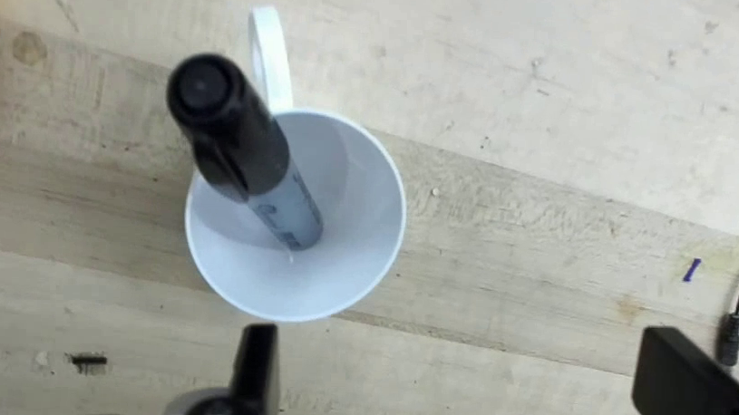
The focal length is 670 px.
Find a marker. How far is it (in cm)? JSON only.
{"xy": [228, 125], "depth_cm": 15.4}
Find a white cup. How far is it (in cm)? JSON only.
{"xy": [284, 285], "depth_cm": 24.9}
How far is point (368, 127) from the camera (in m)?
0.295
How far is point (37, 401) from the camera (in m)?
0.315
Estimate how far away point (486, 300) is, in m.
0.342
